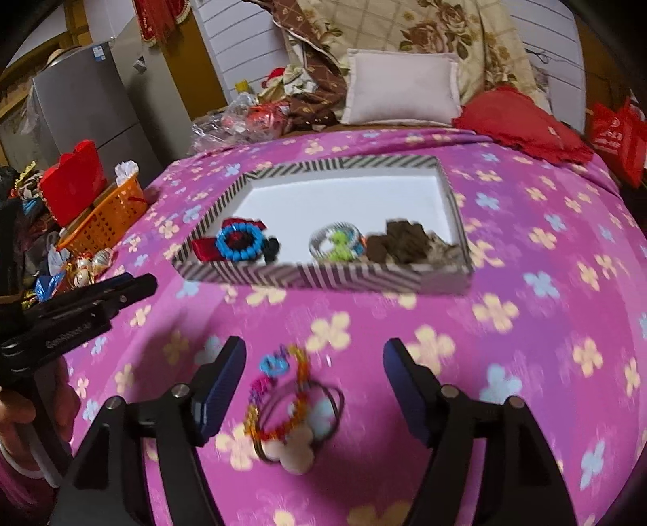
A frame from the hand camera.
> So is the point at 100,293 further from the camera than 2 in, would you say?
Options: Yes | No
Yes
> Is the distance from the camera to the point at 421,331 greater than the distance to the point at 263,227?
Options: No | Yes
No
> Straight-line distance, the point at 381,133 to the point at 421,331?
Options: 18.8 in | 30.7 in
18.8 in
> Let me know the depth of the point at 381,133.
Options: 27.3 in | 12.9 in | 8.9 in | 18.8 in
18.8 in
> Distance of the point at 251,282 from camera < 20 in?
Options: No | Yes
Yes
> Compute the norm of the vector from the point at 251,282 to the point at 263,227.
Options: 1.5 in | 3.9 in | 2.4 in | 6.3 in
3.9 in
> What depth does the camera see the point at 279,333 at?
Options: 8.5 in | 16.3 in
8.5 in
